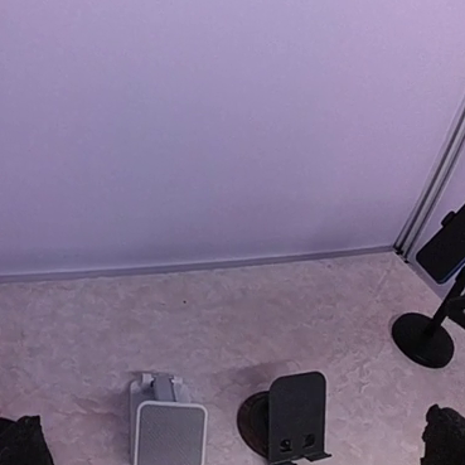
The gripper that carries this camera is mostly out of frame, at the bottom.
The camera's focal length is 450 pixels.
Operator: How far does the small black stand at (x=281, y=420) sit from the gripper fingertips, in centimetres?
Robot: Approximately 36.1 cm.
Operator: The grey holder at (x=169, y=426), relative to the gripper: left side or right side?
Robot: My answer: left.
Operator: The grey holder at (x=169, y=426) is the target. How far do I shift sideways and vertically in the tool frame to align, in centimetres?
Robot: Move 5.6 cm left and 24.2 cm down.
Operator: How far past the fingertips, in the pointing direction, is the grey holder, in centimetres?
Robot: Approx. 19.1 cm.
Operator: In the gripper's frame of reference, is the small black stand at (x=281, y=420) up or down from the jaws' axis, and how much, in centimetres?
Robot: Move 27.6 cm down.
